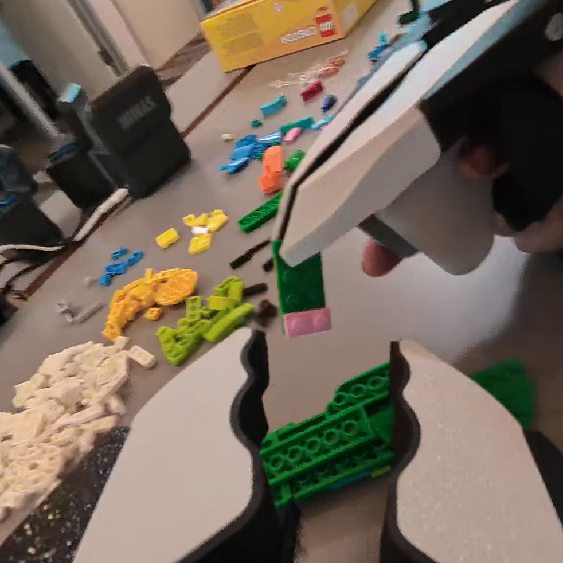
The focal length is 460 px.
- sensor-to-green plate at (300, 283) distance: 15 centimetres
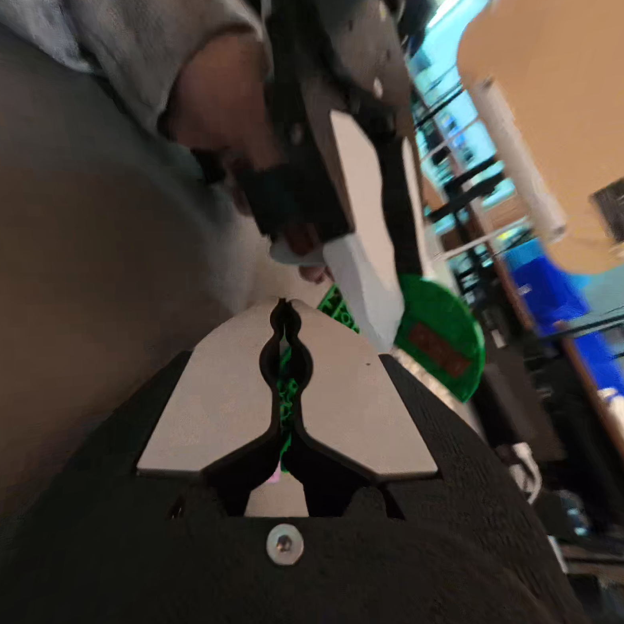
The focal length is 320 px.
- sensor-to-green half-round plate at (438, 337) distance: 13 centimetres
